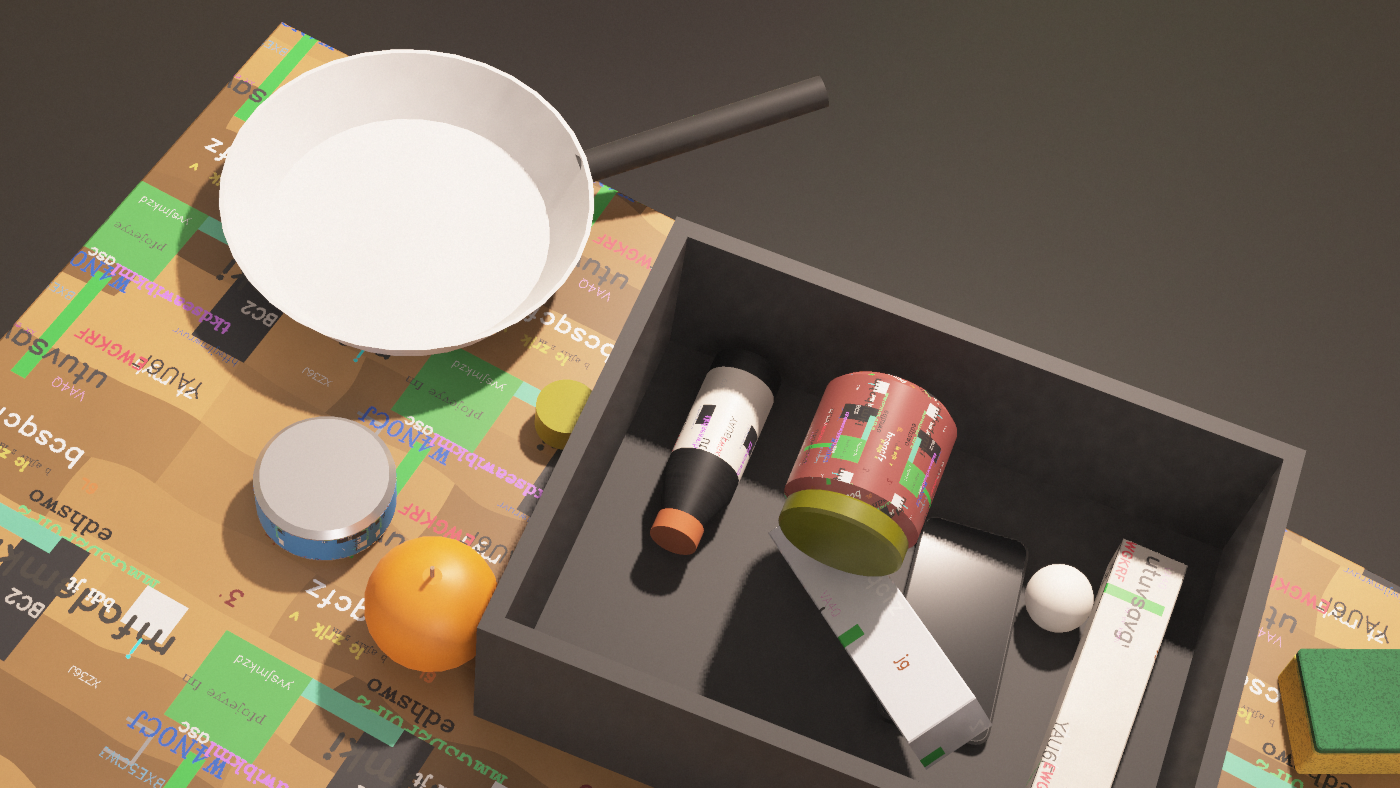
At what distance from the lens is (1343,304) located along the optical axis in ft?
8.017

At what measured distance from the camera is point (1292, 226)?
2.494 metres

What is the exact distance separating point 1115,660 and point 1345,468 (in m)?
1.127

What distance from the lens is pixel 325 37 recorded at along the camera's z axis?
8.166 ft

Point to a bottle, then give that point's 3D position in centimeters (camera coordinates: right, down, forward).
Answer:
[714, 447], at (0.9, 3.3, 133.4)

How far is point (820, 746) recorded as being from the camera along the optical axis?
116.3cm

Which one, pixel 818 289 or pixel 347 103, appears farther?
pixel 347 103

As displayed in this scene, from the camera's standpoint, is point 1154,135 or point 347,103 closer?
point 347,103

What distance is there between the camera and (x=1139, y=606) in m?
1.317

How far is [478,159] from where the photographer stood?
1484mm

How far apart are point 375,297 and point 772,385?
0.265 meters

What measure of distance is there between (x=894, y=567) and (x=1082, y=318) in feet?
3.946

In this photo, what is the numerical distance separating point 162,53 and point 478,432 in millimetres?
1238

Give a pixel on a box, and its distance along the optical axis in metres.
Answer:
[893,655], 1.241 metres

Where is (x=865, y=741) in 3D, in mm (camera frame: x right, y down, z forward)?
(98, 205, 1294)

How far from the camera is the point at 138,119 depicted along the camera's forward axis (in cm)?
240.2

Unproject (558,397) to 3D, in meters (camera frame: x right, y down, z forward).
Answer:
(-0.089, 0.002, 1.373)

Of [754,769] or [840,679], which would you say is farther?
[840,679]

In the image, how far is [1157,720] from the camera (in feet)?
4.334
